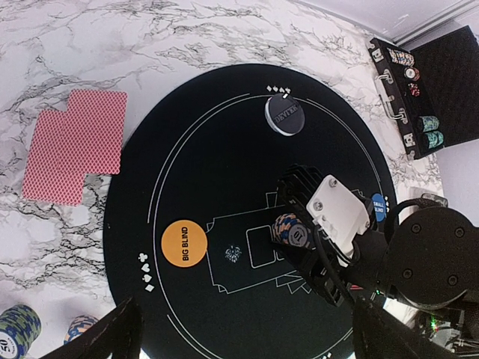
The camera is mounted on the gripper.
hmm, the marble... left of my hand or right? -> left
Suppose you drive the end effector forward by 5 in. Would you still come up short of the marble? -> yep
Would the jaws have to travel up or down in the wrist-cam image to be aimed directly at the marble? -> up
